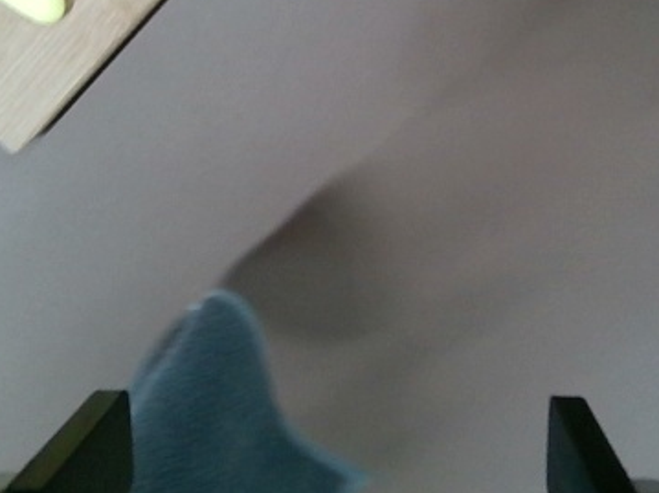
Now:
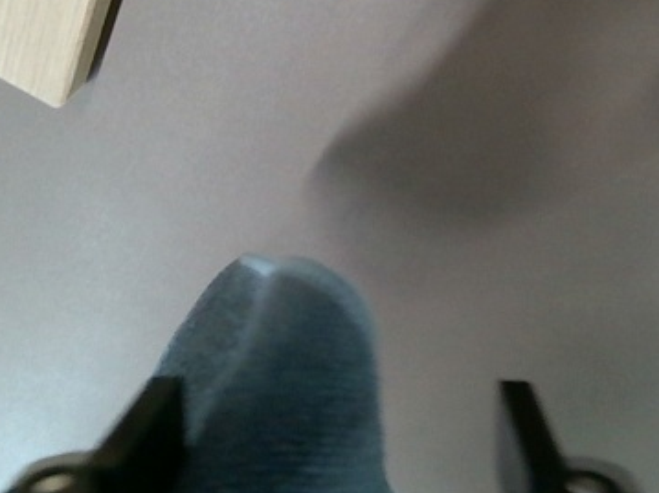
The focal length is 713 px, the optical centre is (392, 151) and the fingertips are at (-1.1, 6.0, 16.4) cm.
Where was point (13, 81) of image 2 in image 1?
out of view
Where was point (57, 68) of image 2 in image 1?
[25, 128]
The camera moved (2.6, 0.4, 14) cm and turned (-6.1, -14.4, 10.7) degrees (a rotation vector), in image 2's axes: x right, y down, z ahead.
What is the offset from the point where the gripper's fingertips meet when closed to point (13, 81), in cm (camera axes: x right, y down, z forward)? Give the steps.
Match in image 1: out of view, so can't triangulate
Depth ≈ 26.5 cm
Right of the camera = (x − centre x) × depth ÷ focal length = (13 − 392) × 26.5 ÷ 713 = -14.1 cm
Down from the camera = (y − centre y) × depth ÷ focal length = (81 − 151) × 26.5 ÷ 713 = -2.6 cm
From the fingertips = (right, down, depth) − fingertips = (-14.1, -2.6, 26.5) − (-1.1, 6.0, 16.4) = (-13.0, -8.6, 10.1) cm
Is that point where the fingertips would close? no
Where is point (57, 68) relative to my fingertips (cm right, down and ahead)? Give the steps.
Match in image 1: (25, 128)
Lens distortion: small
With the camera's turn undone = (25, 128) rotated by (6.1, 14.4, -10.7) degrees = (223, 104)
Parallax in x = 223 − 57 = 166 px
Pixels from centre = 223 − 392 = -169 px
Depth = (focal length × move right − pixels from centre × move ahead) ÷ parallax = (713 × 2.6 − (-169) × 14) ÷ 166 = (1853.8 − (-2366)) ÷ 166 = 4219.8 ÷ 166 = 25.4 cm
Right of the camera = (x − centre x) × depth ÷ focal length = (57 − 392) × 25.4 ÷ 713 = -11.9 cm
Down from the camera = (y − centre y) × depth ÷ focal length = (68 − 151) × 25.4 ÷ 713 = -3.0 cm
From the fingertips = (right, down, depth) − fingertips = (-11.9, -3.0, 25.4) − (-1.1, 6.0, 16.4) = (-10.8, -9.0, 9.0) cm
Is that point where the fingertips would close? no
